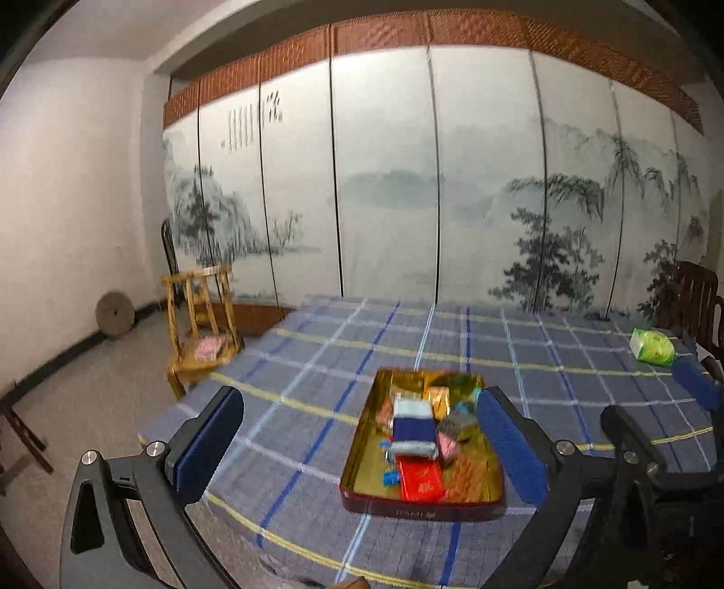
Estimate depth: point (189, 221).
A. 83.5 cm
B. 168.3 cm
B.
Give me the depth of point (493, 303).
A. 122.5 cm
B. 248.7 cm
A.
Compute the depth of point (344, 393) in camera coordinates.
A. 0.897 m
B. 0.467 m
B.
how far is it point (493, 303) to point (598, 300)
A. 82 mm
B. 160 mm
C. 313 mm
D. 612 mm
D.
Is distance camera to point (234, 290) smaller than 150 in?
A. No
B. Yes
B.
